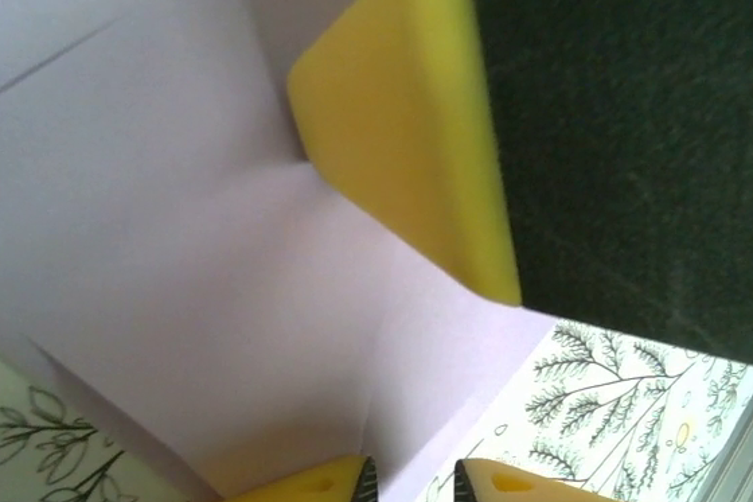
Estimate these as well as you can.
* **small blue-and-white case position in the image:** No small blue-and-white case visible
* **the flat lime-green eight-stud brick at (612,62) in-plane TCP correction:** Not in the image
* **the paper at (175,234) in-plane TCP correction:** Left 1.3 inches and up 1.9 inches
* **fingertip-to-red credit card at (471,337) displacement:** Not found
